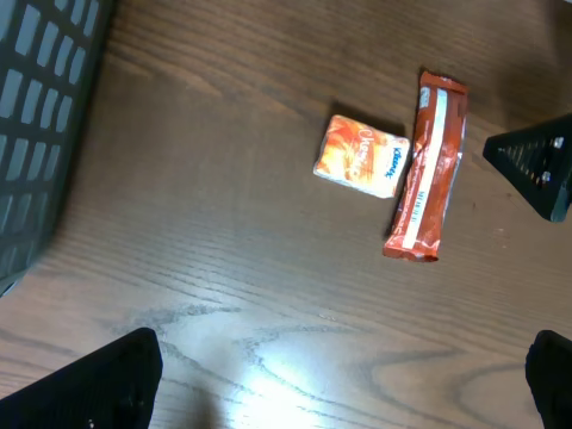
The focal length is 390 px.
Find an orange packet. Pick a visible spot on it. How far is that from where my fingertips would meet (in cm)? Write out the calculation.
Where the fingertips would meet: at (337, 352), depth ≈ 9.5 cm
Orange packet: at (414, 240), depth ≈ 34.8 cm
Ahead = object depth - fingertip depth = 34.8 - 9.5 = 25.3 cm
Right of the fingertips ≈ 6.6 cm
Down from the fingertips ≈ -1.2 cm
Distance = sqrt(ahead^2 + right^2 + down^2) = sqrt(25.3^2 + 6.6^2 + (-1.2)^2) = 26.2 cm
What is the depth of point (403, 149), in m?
0.340
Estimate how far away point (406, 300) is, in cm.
37.9
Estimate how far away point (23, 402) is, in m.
0.061
